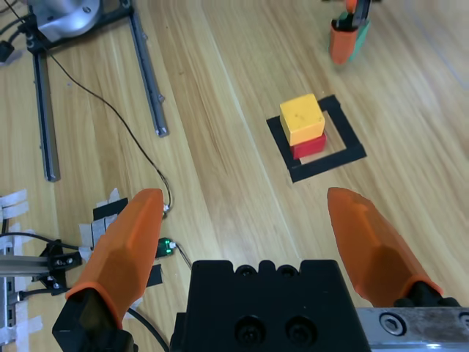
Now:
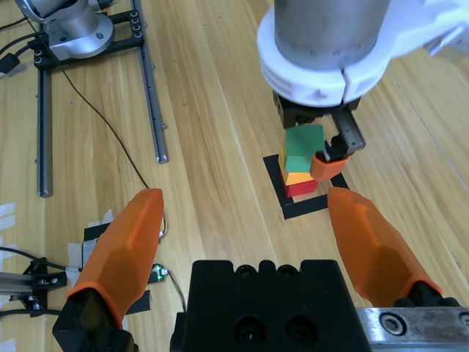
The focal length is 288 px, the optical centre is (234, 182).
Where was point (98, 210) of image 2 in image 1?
[105, 190]
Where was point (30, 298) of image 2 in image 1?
[49, 278]
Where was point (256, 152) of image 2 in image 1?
[258, 115]
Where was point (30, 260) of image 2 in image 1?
[46, 243]
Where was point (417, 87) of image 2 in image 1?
[438, 22]
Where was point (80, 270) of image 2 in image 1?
[92, 249]
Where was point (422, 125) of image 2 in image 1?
[444, 65]
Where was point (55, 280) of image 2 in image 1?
[70, 260]
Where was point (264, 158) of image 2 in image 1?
[268, 121]
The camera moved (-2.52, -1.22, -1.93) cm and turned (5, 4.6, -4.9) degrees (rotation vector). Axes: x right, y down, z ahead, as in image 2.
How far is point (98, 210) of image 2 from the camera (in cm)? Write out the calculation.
Match in image 1: (105, 190)
Lens distortion: small
Without the rotation = (105, 190) rotated by (-5, -4.6, 4.9) degrees = (74, 203)
Parallax in x = 74 - 98 = -24 px
Pixels from centre = 74 - 234 = -160 px
Depth = (focal length * move right - pixels from centre * move ahead) / parallax = (288 * (-2.52) - (-160) * (-1.93)) / (-24) = (-725.76 - 308.8) / (-24) = -1034.56 / (-24) = 43.1 cm
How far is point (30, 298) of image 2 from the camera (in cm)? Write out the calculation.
Match in image 1: (49, 278)
Lens distortion: small
Without the rotation = (49, 278) rotated by (-5, -4.6, 4.9) degrees = (-2, 295)
Parallax in x = -2 - 30 = -32 px
Pixels from centre = -2 - 234 = -236 px
Depth = (focal length * move right - pixels from centre * move ahead) / parallax = (288 * (-2.52) - (-236) * (-1.93)) / (-32) = (-725.76 - 455.48) / (-32) = -1181.24 / (-32) = 36.9 cm
